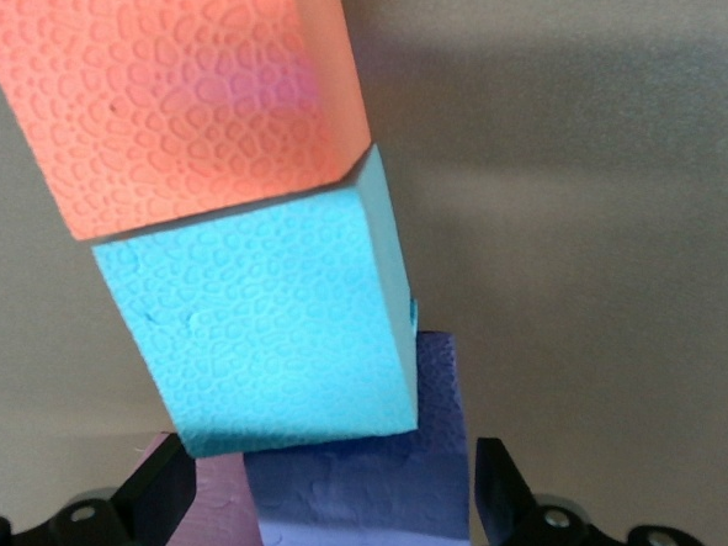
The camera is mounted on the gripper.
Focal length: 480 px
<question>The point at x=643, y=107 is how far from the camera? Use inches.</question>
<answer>5.3</answer>
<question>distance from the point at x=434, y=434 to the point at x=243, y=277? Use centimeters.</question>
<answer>6.3</answer>
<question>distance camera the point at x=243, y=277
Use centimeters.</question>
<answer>9.9</answer>
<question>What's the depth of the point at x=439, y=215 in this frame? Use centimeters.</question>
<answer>15.2</answer>
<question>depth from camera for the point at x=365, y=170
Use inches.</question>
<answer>4.2</answer>
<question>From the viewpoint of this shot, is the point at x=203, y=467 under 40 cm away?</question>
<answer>Yep</answer>
